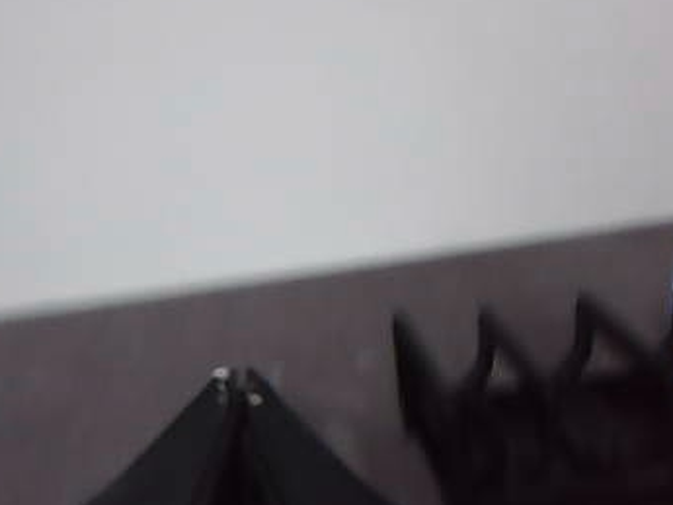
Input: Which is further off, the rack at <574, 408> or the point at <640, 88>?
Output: The point at <640, 88>
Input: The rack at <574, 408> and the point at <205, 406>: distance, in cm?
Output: About 42.8 cm
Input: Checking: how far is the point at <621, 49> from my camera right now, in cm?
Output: About 79.1 cm
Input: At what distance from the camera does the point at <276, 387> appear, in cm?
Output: About 61.7 cm
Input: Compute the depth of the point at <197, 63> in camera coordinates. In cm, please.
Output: About 73.3 cm
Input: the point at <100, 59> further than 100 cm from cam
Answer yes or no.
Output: No
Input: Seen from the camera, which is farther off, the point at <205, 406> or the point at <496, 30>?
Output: The point at <496, 30>
